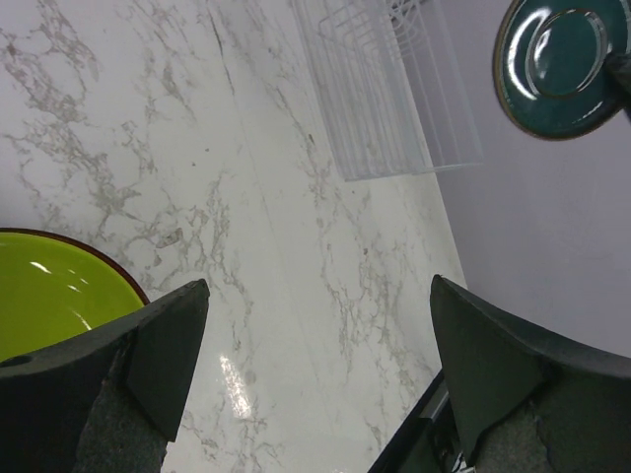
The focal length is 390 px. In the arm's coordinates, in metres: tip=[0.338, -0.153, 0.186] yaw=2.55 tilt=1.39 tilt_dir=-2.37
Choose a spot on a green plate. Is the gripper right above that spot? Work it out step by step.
Green plate: at (49, 291)
Going straight down, the gripper lands at: (121, 337)
Error right in the picture ≈ -0.051 m
Error up in the picture ≈ 0.018 m
Picture right, in the arm's axes = (cos(yaw), sin(yaw)) = (cos(2.55), sin(2.55)) = (-0.830, 0.558)
Picture up, in the arm's axes = (-sin(yaw), cos(yaw)) = (-0.558, -0.830)
Move = error right * picture right + error up * picture up = -0.051 * (-0.830, 0.558) + 0.018 * (-0.558, -0.830) = (0.032, -0.043) m
New position = tip + move = (0.338, -0.153) + (0.032, -0.043) = (0.370, -0.196) m
Length of the move = sqrt(0.032^2 + (-0.043)^2) = 0.054 m
Lined up (within 0.02 m)? 0.054 >= 0.02, so no
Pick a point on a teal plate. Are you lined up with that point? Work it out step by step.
Teal plate: at (557, 64)
Going straight down, the gripper lands at: (121, 337)
Error right in the picture ≈ 0.202 m
Error up in the picture ≈ 0.219 m
Picture right, in the arm's axes = (cos(yaw), sin(yaw)) = (cos(2.55), sin(2.55)) = (-0.830, 0.558)
Picture up, in the arm's axes = (-sin(yaw), cos(yaw)) = (-0.558, -0.830)
Move = error right * picture right + error up * picture up = 0.202 * (-0.830, 0.558) + 0.219 * (-0.558, -0.830) = (-0.290, -0.069) m
New position = tip + move = (0.338, -0.153) + (-0.290, -0.069) = (0.048, -0.222) m
Length of the move = sqrt((-0.290)^2 + (-0.069)^2) = 0.298 m
Lined up (within 0.02 m)? 0.298 >= 0.02, so no
